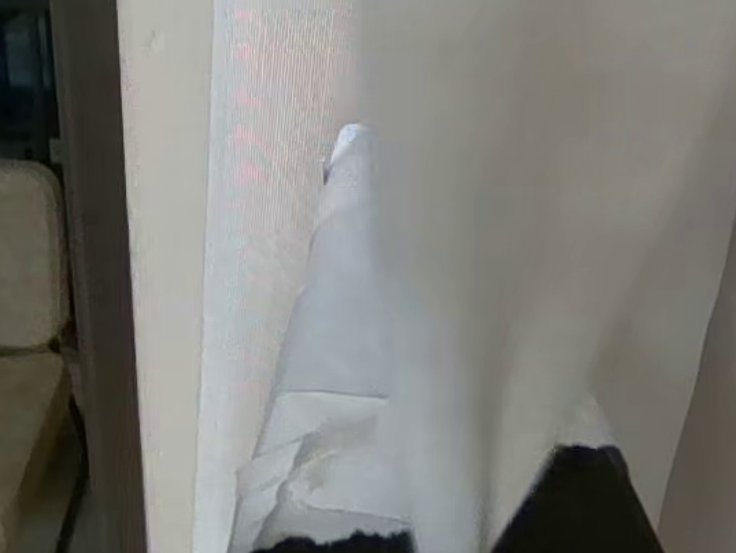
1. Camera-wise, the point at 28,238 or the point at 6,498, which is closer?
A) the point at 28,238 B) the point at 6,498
B)
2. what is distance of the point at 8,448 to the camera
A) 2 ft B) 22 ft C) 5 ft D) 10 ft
C)
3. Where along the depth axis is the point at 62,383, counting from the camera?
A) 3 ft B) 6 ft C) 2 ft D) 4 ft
B)
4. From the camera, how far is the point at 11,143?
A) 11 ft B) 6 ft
B)
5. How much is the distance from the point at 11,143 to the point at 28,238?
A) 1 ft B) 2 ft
A)
